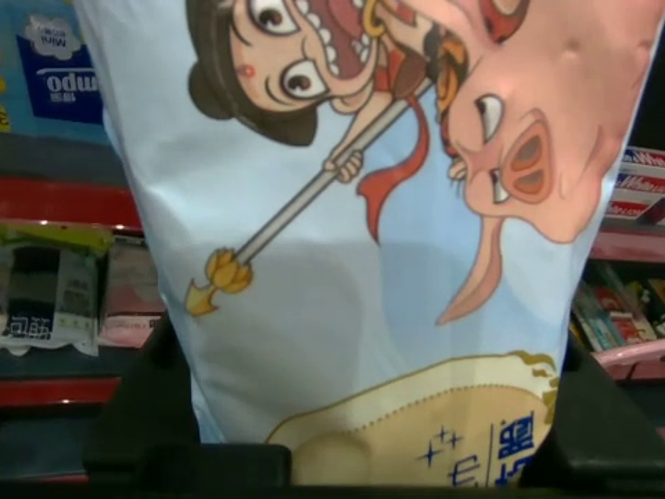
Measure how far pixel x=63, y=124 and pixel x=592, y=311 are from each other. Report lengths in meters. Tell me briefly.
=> Approximately 1.08 m.
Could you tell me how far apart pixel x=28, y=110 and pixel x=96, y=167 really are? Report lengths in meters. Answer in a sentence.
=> I'd say 0.07 m.
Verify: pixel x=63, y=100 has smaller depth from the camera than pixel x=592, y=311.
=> Yep
